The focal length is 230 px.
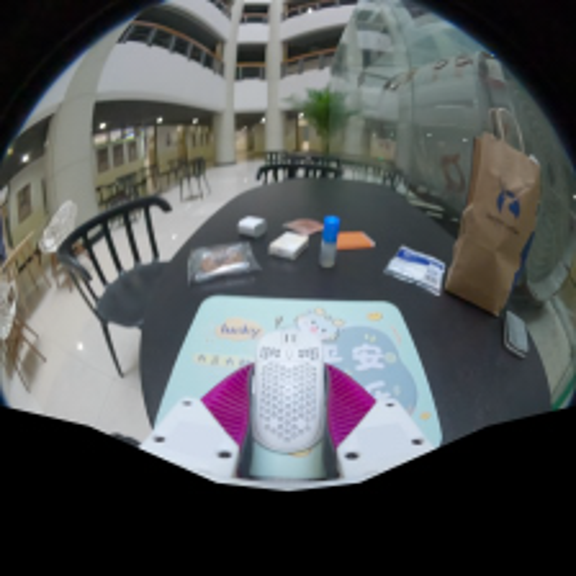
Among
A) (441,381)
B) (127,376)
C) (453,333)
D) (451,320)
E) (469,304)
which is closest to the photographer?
(441,381)

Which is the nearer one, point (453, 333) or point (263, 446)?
point (263, 446)

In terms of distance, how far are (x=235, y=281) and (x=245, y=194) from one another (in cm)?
57.8

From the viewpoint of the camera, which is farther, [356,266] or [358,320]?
[356,266]

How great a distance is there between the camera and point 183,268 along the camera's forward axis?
35.7 centimetres

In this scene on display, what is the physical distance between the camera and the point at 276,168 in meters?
1.455

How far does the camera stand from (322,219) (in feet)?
1.806

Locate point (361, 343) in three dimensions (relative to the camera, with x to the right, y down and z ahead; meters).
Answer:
(0.080, 0.062, 0.235)

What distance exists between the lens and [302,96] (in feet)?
11.090

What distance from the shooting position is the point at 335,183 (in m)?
1.027

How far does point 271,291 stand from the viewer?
31.0 centimetres

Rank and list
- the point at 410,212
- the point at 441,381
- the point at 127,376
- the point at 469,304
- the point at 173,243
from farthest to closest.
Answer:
the point at 173,243, the point at 127,376, the point at 410,212, the point at 469,304, the point at 441,381

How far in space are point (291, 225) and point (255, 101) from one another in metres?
7.546

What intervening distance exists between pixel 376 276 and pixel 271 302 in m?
0.178

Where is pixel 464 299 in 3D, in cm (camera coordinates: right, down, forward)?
(30.2, 2.1, 29.8)

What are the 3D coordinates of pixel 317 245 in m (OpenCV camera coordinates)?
(0.057, -0.081, 0.431)

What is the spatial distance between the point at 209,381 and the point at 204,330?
7.1 centimetres

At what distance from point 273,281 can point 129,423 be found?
3.621ft

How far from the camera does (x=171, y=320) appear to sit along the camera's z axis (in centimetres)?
25.8

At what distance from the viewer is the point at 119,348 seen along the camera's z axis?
109.7cm

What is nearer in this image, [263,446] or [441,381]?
[263,446]

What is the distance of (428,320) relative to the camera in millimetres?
263

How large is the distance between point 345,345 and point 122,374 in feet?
4.301
